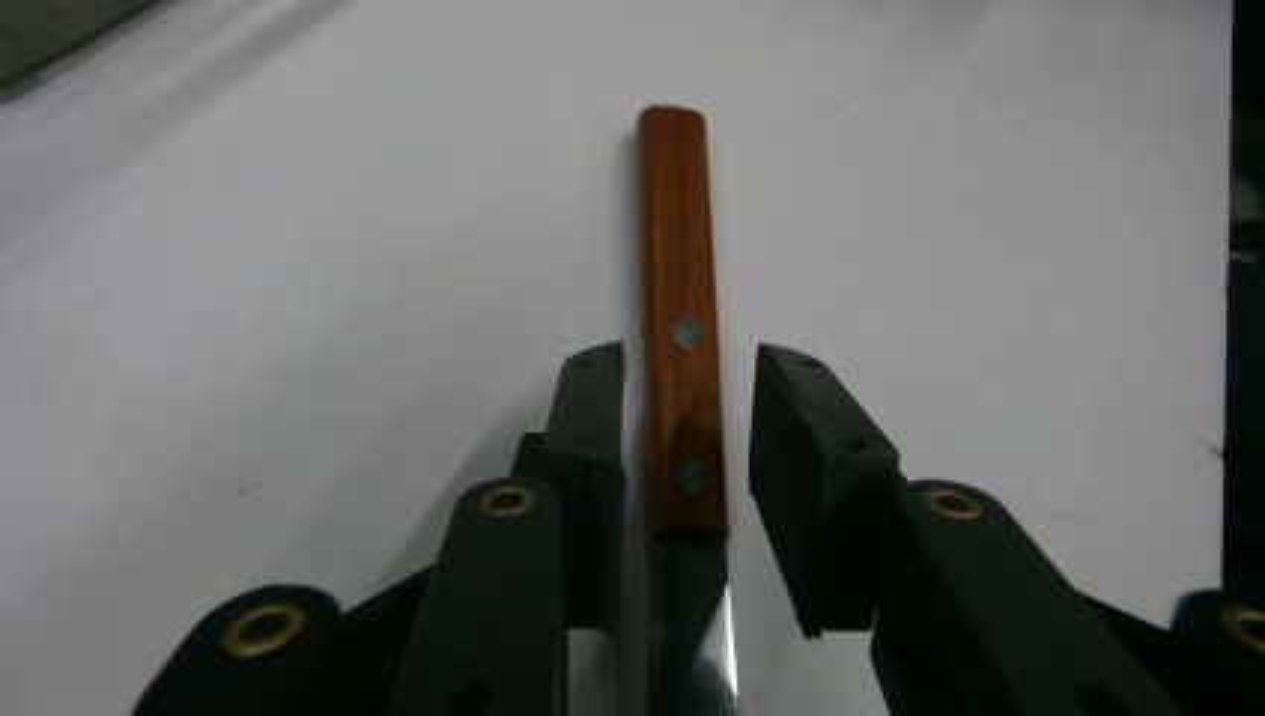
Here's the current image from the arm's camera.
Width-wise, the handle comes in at 0.5 inches.
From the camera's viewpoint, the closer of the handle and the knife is the knife.
